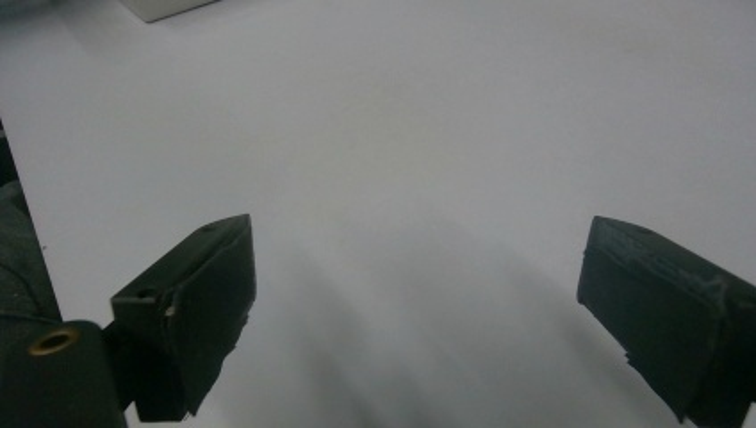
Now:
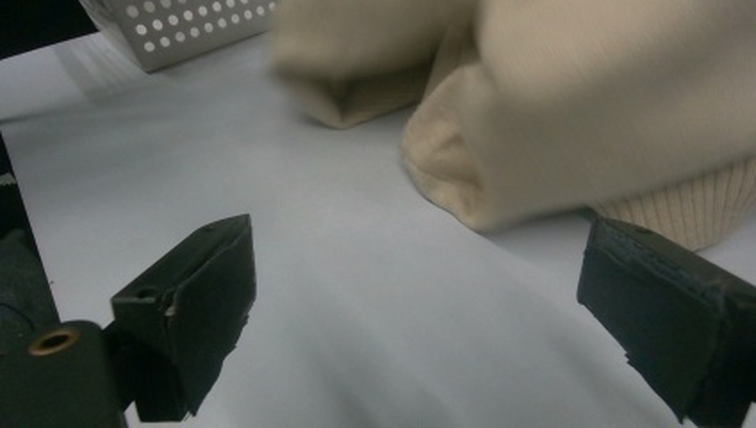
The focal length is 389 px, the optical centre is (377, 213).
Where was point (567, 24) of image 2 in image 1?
out of view
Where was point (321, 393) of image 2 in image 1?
[333, 382]
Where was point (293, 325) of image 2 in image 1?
[303, 306]
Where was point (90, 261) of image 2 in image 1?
[84, 226]
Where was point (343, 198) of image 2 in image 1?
[358, 168]
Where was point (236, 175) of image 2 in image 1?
[242, 138]
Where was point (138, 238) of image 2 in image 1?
[136, 203]
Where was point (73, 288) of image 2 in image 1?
[67, 255]
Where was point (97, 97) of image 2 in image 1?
[92, 47]
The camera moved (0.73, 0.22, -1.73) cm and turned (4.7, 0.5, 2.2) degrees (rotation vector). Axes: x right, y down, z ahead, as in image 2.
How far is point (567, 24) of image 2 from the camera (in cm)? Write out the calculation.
Match in image 1: out of view, so can't triangulate
Depth by eye ≈ 13.6 cm
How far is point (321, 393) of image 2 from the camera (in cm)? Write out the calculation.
Match in image 1: (333, 382)
Lens distortion: small
Without the rotation = (333, 382) rotated by (-4.7, -0.5, -2.2) degrees = (335, 423)
Disparity in y = 423 - 393 = 30 px
Pixels from centre = 423 - 213 = 210 px
Depth = (focal length × move down - pixels from centre × move ahead) / disparity = (389 × 0.22 - 210 × (-1.73)) / 30 = (85.58 - (-363.3)) / 30 = 448.88 / 30 = 15.0 cm
